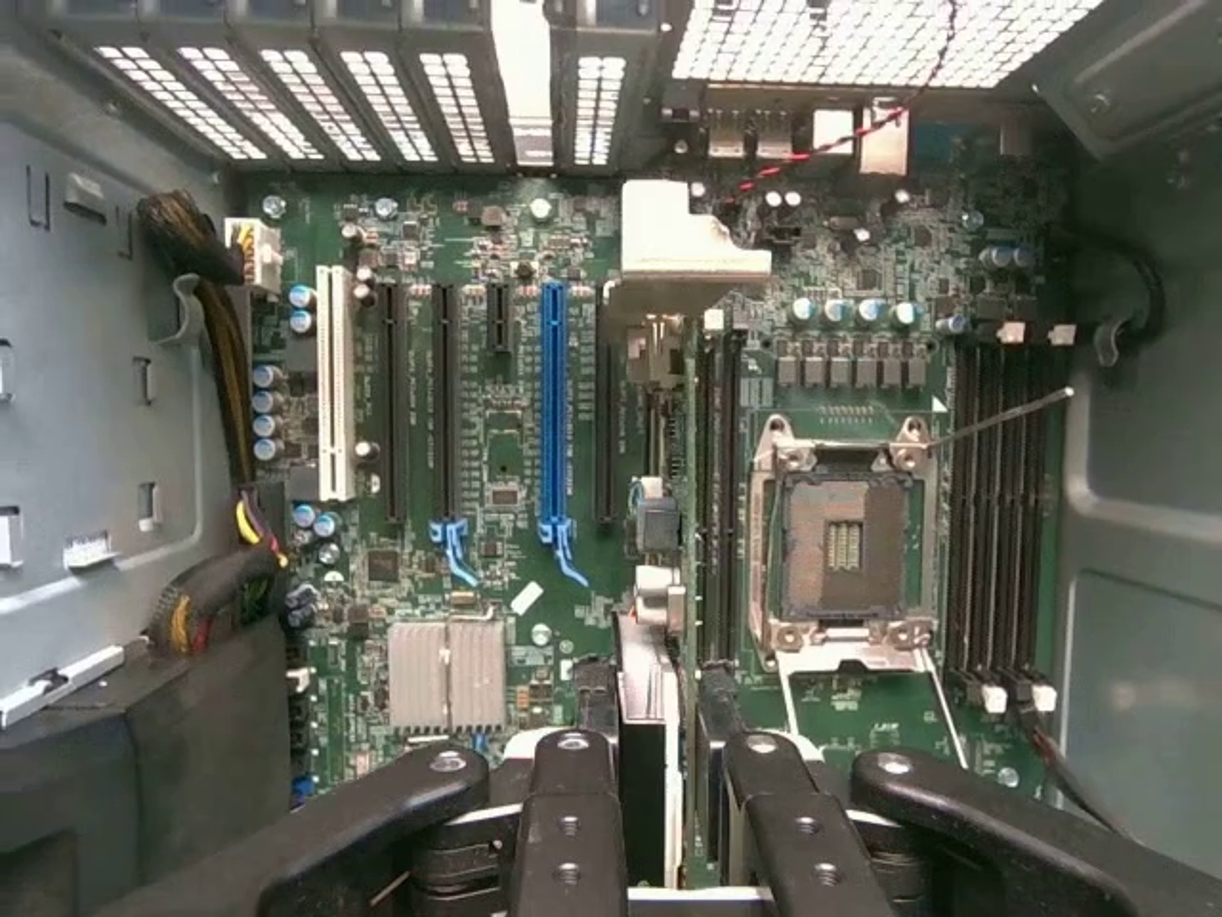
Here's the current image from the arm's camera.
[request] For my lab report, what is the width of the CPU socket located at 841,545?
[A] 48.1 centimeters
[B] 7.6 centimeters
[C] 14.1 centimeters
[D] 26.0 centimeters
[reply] [B]
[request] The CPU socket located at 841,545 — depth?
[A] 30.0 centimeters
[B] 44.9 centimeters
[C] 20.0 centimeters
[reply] [A]
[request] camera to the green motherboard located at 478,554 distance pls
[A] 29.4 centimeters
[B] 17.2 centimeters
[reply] [A]
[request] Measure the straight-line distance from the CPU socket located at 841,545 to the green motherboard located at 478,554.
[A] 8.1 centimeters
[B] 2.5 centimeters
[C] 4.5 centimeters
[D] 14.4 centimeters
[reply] [D]
